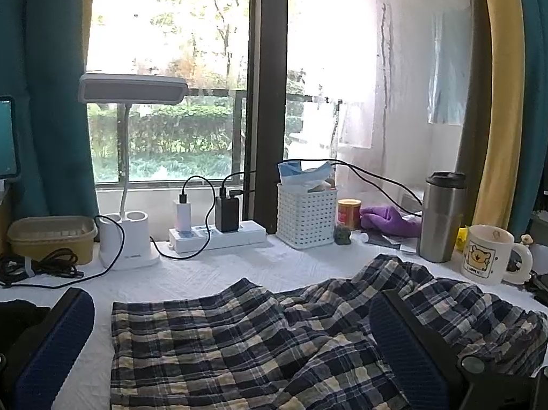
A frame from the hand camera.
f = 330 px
If the tan container at (34,237) were pushed to the right in the image, would it end up nearer the photo's centre?
yes
If something struck the tan container at (34,237) on its left as seen in the photo, would the tan container at (34,237) move toward the edge or the middle of the frame?
the middle
